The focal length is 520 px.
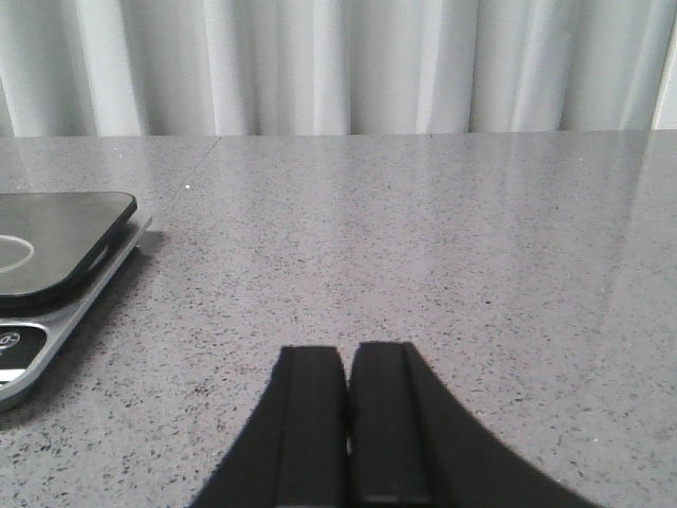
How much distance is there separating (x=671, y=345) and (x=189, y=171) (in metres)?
0.45

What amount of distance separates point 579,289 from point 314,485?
0.990 ft

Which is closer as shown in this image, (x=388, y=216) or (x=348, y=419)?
(x=348, y=419)

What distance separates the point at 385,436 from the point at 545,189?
0.46 metres

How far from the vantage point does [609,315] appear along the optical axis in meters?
0.30

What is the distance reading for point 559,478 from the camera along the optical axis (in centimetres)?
20.0

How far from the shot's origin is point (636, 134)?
2.234 ft

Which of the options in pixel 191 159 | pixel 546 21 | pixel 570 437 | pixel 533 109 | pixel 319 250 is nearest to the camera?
pixel 570 437

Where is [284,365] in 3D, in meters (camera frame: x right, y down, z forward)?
(-0.010, 0.023, 0.098)

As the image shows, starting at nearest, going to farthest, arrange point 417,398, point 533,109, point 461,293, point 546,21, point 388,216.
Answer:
1. point 417,398
2. point 461,293
3. point 388,216
4. point 546,21
5. point 533,109

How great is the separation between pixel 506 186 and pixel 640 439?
0.32 m

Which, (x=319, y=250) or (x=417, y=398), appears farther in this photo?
(x=319, y=250)

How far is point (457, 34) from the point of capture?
65.1 centimetres

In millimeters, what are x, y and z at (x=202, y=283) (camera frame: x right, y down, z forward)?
(-86, 27, 337)

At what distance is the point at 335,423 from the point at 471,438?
0.02 m

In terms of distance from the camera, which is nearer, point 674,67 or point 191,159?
point 191,159

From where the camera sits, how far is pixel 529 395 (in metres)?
0.24

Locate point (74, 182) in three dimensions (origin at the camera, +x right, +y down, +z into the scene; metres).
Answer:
(-0.262, -0.059, 0.528)

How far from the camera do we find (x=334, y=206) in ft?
1.51

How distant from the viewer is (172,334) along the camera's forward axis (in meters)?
0.29

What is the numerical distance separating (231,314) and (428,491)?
0.24 meters

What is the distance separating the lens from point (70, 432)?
0.729 feet

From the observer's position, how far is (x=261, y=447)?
75mm
